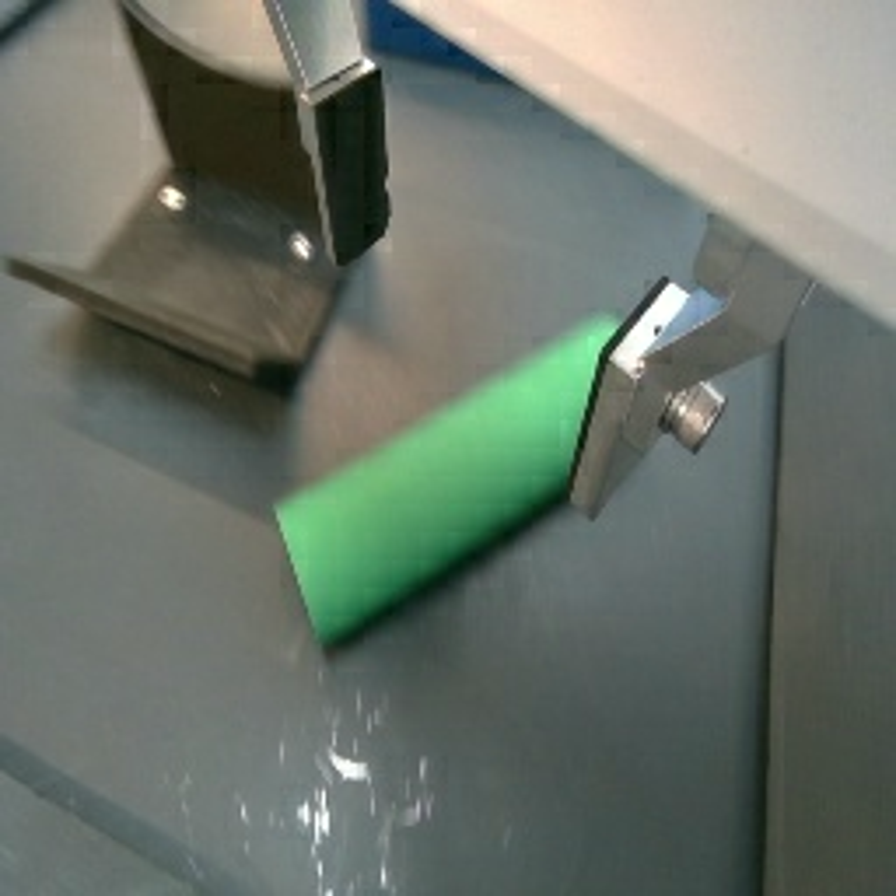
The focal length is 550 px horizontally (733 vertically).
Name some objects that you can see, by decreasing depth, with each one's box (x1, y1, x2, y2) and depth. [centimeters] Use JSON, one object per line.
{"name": "blue object", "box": [368, 0, 497, 77], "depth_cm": 35.2}
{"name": "black metal bracket", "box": [10, 0, 340, 382], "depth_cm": 27.1}
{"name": "green cylinder", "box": [276, 318, 616, 644], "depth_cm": 18.9}

